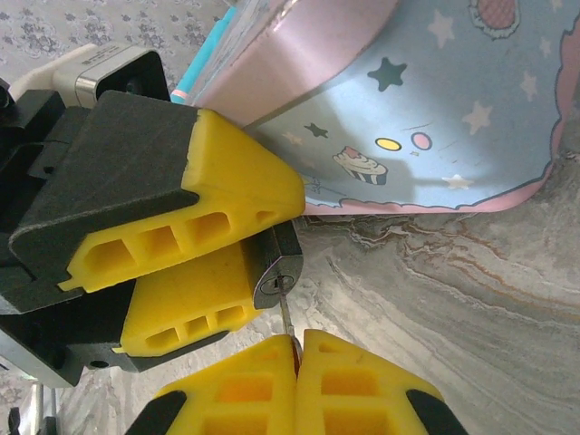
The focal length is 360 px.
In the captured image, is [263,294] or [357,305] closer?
[263,294]

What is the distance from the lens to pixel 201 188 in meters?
0.07

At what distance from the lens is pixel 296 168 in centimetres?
10.5

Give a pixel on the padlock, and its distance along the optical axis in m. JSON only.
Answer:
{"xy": [282, 269], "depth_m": 0.104}

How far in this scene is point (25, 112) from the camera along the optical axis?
96 mm

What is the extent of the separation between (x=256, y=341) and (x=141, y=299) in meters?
0.09

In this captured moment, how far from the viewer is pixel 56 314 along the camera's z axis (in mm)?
109

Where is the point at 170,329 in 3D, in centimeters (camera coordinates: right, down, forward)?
(-4.1, 3.8, 11.8)

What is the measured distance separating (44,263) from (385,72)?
0.08 m

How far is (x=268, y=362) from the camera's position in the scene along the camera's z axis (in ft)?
0.25

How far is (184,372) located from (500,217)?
0.664 feet

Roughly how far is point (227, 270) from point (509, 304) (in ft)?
0.29

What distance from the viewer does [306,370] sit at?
7.1 cm

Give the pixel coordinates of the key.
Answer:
(286, 319)

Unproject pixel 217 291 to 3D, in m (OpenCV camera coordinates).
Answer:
(-0.024, 0.024, 0.115)

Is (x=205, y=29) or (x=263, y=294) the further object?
(x=205, y=29)

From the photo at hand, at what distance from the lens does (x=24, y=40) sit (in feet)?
1.71

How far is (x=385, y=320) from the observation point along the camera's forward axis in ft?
0.44
